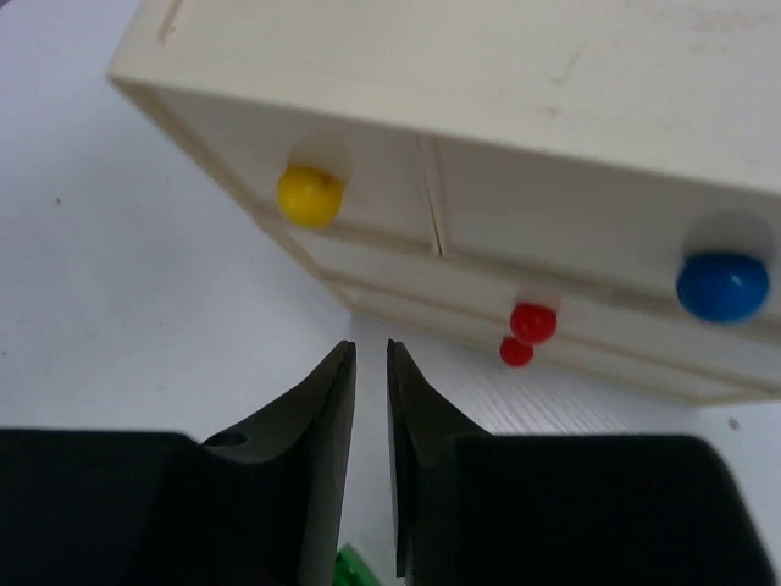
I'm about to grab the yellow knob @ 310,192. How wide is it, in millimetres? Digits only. 19
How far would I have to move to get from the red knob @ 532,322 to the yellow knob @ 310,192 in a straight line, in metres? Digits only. 0.107
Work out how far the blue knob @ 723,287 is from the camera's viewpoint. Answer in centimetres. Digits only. 11.1
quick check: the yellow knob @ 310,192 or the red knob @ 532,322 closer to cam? yellow knob
